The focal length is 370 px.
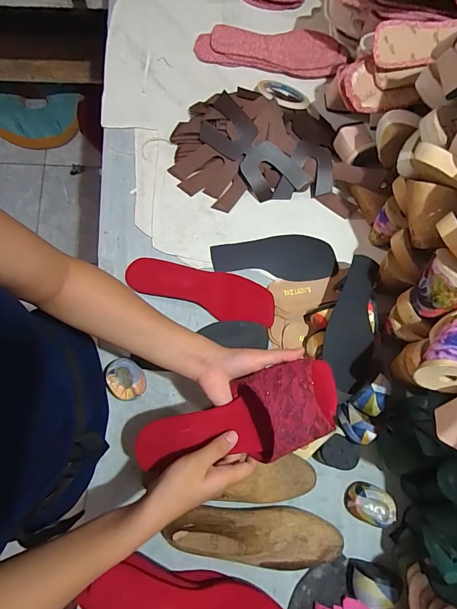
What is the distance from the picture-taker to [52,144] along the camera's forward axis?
1.491m

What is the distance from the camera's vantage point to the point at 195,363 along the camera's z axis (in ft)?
1.394

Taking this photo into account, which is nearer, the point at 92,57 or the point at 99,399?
the point at 99,399

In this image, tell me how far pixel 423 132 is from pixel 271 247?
0.265m

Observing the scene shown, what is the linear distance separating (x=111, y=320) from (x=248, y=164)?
375 millimetres

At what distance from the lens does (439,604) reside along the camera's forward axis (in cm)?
47.6

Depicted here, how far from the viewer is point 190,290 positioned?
588 millimetres

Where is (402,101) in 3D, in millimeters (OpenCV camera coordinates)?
(268, -312, 564)

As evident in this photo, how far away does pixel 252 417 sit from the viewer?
0.411 m

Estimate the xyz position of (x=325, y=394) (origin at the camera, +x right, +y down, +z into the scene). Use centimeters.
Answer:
(10.1, 9.3, 38.0)

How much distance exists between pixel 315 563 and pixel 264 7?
3.278ft

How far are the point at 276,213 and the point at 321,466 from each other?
1.368 feet

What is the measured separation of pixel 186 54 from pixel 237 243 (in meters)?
0.396

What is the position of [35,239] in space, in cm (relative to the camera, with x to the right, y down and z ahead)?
(-18.5, -6.2, 35.1)

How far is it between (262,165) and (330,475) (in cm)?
51.0

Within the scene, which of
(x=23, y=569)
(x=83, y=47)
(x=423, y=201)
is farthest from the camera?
(x=83, y=47)

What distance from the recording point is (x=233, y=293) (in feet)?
1.935

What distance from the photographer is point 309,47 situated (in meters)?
0.716

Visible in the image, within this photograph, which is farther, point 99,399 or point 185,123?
point 185,123

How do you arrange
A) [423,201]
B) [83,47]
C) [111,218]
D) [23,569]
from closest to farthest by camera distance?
[23,569]
[423,201]
[111,218]
[83,47]

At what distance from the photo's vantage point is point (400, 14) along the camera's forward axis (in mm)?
591

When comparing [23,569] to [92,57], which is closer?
[23,569]

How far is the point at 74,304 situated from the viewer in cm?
39.6
